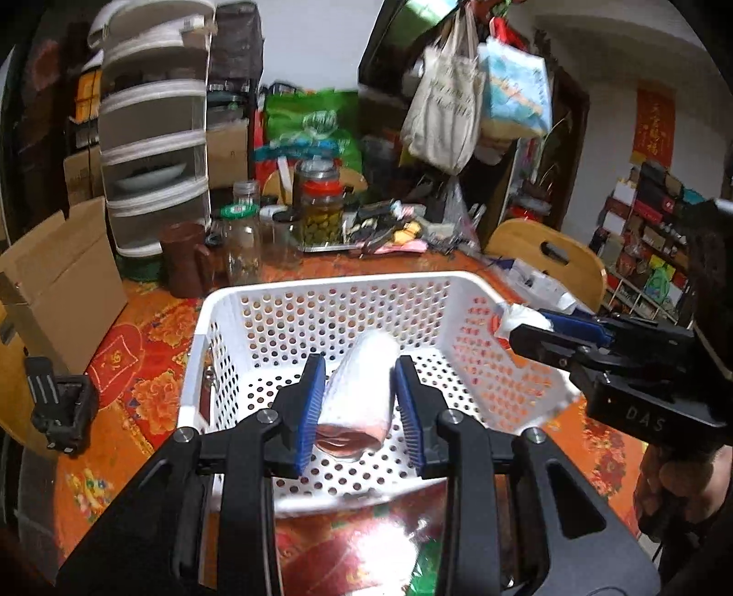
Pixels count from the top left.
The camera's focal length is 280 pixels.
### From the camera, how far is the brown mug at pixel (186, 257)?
39.7 cm

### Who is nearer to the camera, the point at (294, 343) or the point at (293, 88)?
the point at (294, 343)

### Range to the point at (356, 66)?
105.4 cm

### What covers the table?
The table has an orange-red covering with a floral pattern.

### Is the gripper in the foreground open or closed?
The gripper is open, with its two fingers apart.

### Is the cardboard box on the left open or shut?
The cardboard box on the left is open.

